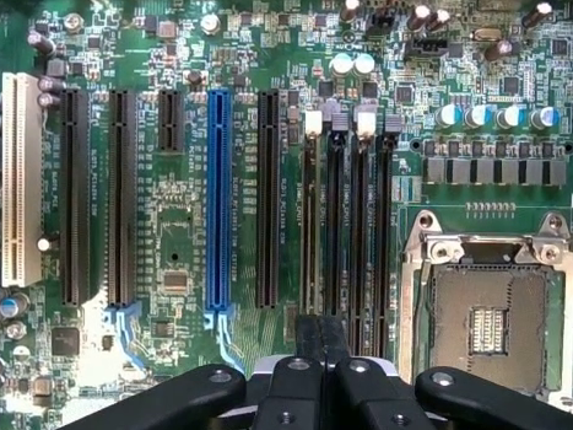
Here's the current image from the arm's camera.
How far into the scene is the ram seen at x=336, y=226, counting from the camera?
Answer:
Roughly 20.7cm from the viewpoint.
So how far away from us is the point at x=156, y=181 in this picture?
Answer:
20.7cm from the camera.
So how far away from us is the point at x=476, y=87 in this picture?
Answer:
20.6cm, roughly.
Let me know the depth of the point at x=469, y=146.
Answer:
The depth is 20.7cm.
The point at x=396, y=269 is how far from the camera?
Answer:
21.0cm from the camera.
I'm wondering how far the ram seen at x=336, y=226 is from the point at x=216, y=192.
Answer:
I'd say 5.3cm.
How far is the point at x=216, y=192 from where the picture was taken?
Answer:
It's roughly 20.0cm from the lens.
